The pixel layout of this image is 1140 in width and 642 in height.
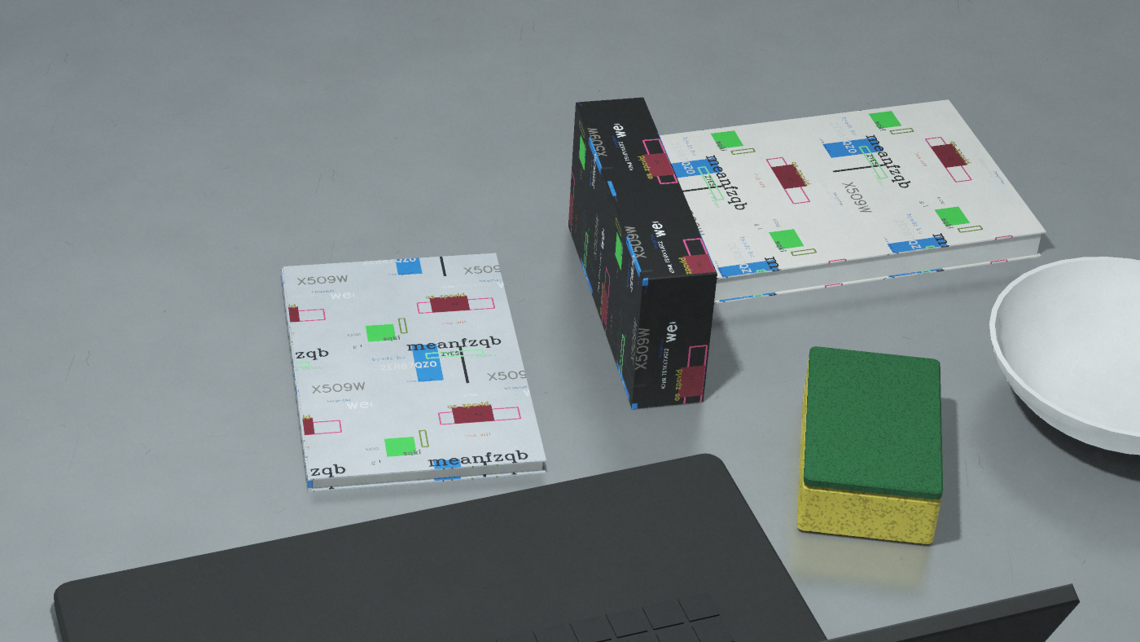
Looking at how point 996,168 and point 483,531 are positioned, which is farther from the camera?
point 996,168

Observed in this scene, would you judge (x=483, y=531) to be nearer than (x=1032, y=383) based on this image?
Yes

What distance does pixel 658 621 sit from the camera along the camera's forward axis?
45.89 inches

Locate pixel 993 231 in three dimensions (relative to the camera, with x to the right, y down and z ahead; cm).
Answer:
(25.4, -5.4, 142.5)

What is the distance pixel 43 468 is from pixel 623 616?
32.1cm

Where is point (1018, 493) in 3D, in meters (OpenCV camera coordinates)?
(0.240, 0.092, 1.271)

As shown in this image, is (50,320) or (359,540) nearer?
(359,540)

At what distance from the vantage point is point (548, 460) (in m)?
1.273

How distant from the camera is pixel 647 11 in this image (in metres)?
1.641

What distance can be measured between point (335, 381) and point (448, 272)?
0.385ft

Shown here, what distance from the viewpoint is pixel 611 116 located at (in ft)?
4.505

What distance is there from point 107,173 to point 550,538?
0.423 metres

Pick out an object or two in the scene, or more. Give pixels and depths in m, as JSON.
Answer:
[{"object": "book", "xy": [408, 373], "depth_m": 1.310}]

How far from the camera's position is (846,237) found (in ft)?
4.636

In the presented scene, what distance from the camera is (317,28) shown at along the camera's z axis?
160.4 cm

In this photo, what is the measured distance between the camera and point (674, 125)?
5.026 ft

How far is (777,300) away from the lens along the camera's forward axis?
139.3cm

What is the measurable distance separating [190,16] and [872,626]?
2.253 feet
